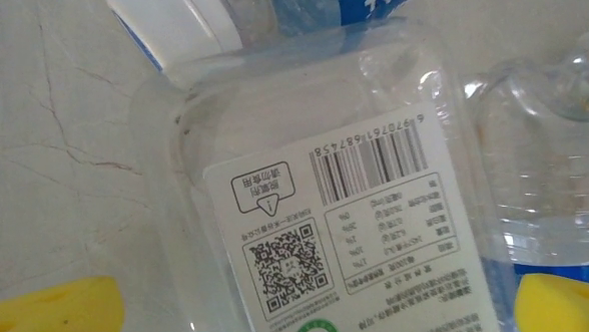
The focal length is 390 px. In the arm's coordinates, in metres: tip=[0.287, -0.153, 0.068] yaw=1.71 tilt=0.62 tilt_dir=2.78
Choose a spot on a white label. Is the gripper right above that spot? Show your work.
White label: pixel (341, 237)
Going straight down, the gripper lands at: (318, 296)
Gap right in the image ≈ 0.005 m
Gap up in the image ≈ 0.014 m
Image right, in the arm's axes = (cos(yaw), sin(yaw)) = (cos(1.71), sin(1.71)) = (-0.139, 0.990)
Image up, in the arm's axes = (-sin(yaw), cos(yaw)) = (-0.990, -0.139)
Move = gap right × image right + gap up × image up = 0.005 × (-0.139, 0.990) + 0.014 × (-0.990, -0.139) = (-0.015, 0.003) m
Goal = tip + move = (0.287, -0.153) + (-0.015, 0.003) = (0.272, -0.150) m
Length of the move = √((-0.015)² + 0.003²) = 0.015 m
Lined up (within 0.02 m)? 0.015 < 0.02, so yes
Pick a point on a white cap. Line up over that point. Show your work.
White cap: pixel (178, 14)
Going straight down, the gripper lands at: (318, 296)
Gap right in the image ≈ -0.032 m
Gap up in the image ≈ 0.066 m
Image right, in the arm's axes = (cos(yaw), sin(yaw)) = (cos(1.71), sin(1.71)) = (-0.139, 0.990)
Image up, in the arm's axes = (-sin(yaw), cos(yaw)) = (-0.990, -0.139)
Move = gap right × image right + gap up × image up = -0.032 × (-0.139, 0.990) + 0.066 × (-0.990, -0.139) = (-0.061, -0.041) m
Goal = tip + move = (0.287, -0.153) + (-0.061, -0.041) = (0.226, -0.194) m
Length of the move = √((-0.061)² + (-0.041)²) = 0.073 m
Lined up already (within 0.02 m)? 0.073 ≥ 0.02, so no
